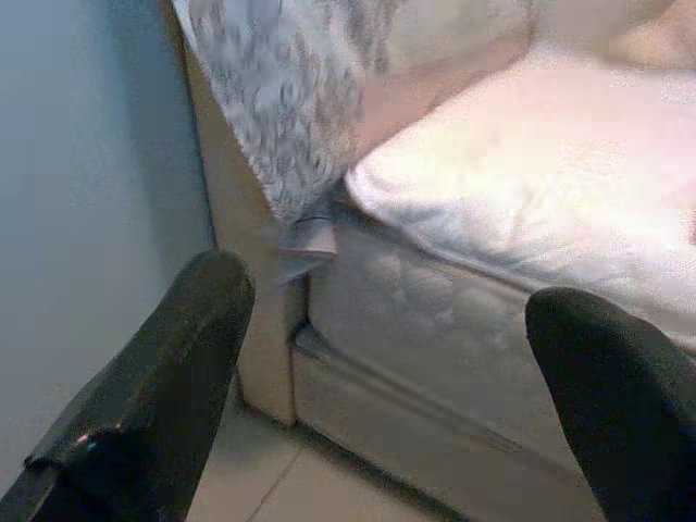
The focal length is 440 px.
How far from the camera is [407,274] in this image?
0.594 meters

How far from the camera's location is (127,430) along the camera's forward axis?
5.6cm

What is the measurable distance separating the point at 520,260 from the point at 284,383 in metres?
0.505

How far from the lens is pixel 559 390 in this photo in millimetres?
90

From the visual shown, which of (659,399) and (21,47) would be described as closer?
(659,399)

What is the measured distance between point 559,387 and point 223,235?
0.611 meters

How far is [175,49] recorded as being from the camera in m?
0.483

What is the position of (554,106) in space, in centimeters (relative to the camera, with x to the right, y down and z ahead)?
(37.6, -29.3, 82.9)

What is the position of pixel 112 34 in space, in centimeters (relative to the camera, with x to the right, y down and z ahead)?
(-23.5, -22.4, 43.2)

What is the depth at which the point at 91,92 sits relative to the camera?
0.436 meters

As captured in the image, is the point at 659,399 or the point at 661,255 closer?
the point at 659,399

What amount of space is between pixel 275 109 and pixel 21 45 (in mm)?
221

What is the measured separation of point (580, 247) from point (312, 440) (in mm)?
679

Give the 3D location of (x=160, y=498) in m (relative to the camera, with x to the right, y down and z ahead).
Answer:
(-0.028, 0.034, 0.065)

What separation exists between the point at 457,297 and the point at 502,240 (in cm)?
9.4

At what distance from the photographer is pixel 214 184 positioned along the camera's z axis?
23.52 inches

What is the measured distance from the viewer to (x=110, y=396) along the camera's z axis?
0.193ft

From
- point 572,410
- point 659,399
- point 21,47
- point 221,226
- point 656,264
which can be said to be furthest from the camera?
point 221,226

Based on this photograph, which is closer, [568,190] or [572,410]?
[572,410]

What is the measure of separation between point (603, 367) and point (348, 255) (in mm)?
540

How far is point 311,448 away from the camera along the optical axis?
3.052 feet

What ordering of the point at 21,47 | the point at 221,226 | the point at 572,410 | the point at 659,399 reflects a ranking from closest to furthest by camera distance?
the point at 659,399, the point at 572,410, the point at 21,47, the point at 221,226

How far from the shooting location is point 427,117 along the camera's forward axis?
0.709 meters
